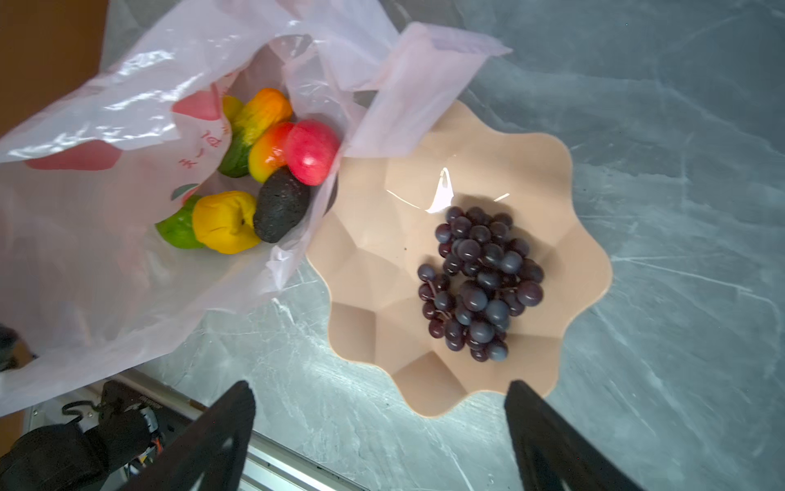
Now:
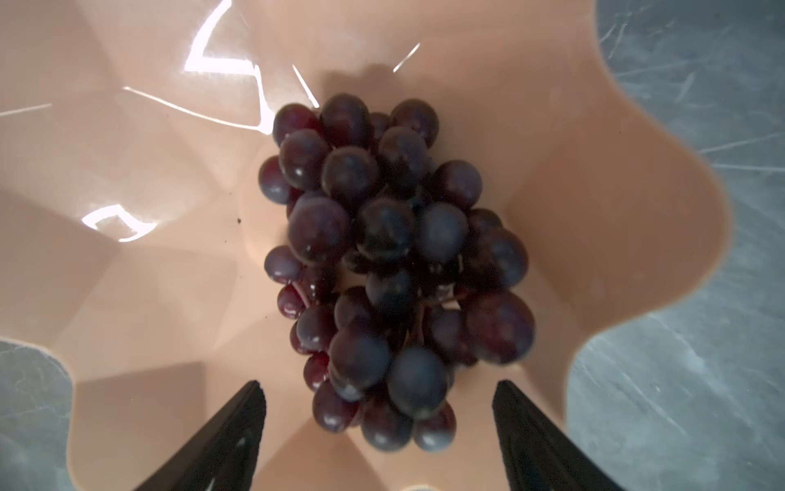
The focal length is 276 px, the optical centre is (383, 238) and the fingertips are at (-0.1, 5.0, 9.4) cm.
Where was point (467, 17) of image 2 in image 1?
[528, 190]
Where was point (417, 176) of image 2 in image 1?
[503, 241]
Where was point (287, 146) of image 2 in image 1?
[455, 221]
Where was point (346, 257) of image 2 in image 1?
[472, 265]
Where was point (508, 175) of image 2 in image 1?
[542, 249]
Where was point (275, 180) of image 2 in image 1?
[442, 232]
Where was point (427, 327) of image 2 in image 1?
[502, 296]
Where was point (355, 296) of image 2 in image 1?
[470, 282]
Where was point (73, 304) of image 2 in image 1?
[338, 267]
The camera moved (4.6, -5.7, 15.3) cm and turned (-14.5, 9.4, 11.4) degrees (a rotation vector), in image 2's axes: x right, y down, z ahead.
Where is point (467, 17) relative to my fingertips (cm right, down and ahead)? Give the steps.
Same point in image 1: (528, 190)
Lens distortion: small
Corrected for the turn = (528, 190) rotated by (14.5, -9.4, -11.4) degrees = (465, 95)
Parallax in y = 95 - 17 = 78 px
Pixels from centre = 95 - 238 = -143 px
Depth = (focal length × move down - pixels from centre × move ahead) / parallax = (276 × (-5.7) - (-143) × 15.3) / 78 = (-1573.2 - (-2187.9)) / 78 = 614.7 / 78 = 7.9 cm
Right of the camera ≈ 2.4 cm
Down from the camera ≈ -6.0 cm
Offset = (right, down, depth) - fingertips = (2.4, -6.0, 7.9) - (-0.1, 5.0, 9.4) = (2.5, -11.0, -1.5) cm
Would closing now pinch that exact spot? no
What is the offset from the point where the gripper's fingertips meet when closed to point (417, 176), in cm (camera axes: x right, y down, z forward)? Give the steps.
Same point in image 1: (503, 241)
Lens distortion: small, but non-square pixels can throw off triangulation
Depth by eye ≈ 8.7 cm
Right of the camera ≈ 1.1 cm
Down from the camera ≈ -1.8 cm
Offset = (right, down, depth) - fingertips = (1.1, -1.8, 8.7) - (-0.1, 5.0, 9.4) = (1.2, -6.8, -0.7) cm
Would closing now pinch that exact spot? no
